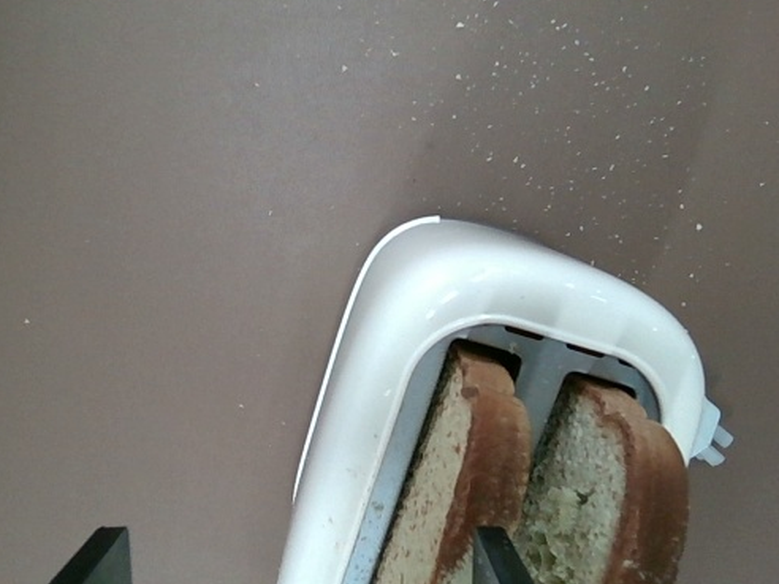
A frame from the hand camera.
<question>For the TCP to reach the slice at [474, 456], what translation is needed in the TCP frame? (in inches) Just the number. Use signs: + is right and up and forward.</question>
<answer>+1.8, +1.0, -0.1</answer>
